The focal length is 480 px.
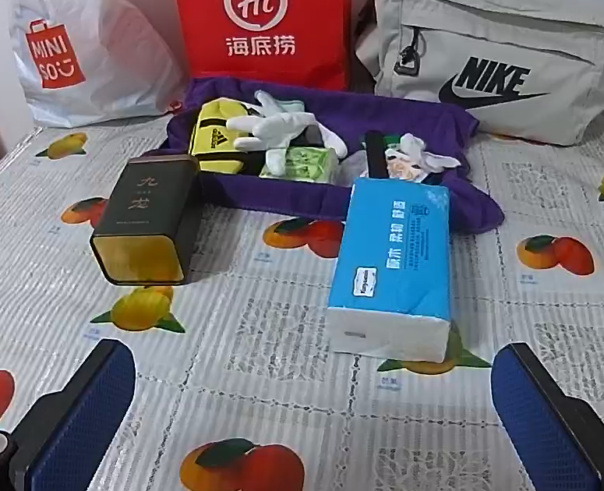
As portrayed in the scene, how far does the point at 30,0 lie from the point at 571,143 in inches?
29.62

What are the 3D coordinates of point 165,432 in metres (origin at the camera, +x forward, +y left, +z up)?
(0.320, 0.099, -0.137)

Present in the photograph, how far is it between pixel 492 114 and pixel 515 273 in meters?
0.252

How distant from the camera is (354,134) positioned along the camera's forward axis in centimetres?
58.7

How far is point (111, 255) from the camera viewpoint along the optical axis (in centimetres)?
40.5

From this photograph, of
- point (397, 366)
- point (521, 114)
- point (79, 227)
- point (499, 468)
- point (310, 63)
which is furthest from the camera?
point (310, 63)

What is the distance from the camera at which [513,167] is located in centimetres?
53.4

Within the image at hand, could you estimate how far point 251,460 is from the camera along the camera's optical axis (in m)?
0.304

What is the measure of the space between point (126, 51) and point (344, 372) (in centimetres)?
50.1

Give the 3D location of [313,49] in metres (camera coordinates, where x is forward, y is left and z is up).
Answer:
(0.607, -0.015, 0.263)

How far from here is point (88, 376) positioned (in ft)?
0.312

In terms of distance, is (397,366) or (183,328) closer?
(397,366)

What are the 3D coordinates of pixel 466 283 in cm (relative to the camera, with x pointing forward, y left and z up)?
(40.9, -14.6, -3.5)

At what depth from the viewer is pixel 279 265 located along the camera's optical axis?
0.443m

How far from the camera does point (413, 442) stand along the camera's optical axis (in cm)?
30.6

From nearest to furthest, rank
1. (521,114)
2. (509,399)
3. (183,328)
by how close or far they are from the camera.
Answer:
(509,399)
(183,328)
(521,114)

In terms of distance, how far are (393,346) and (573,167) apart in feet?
1.234

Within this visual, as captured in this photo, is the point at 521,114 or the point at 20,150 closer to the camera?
the point at 521,114

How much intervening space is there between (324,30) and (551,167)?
1.125 feet

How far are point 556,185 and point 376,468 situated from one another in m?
0.392

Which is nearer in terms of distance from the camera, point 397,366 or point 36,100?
point 397,366

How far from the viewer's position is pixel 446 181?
0.464 meters

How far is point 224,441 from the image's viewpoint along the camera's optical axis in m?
0.314
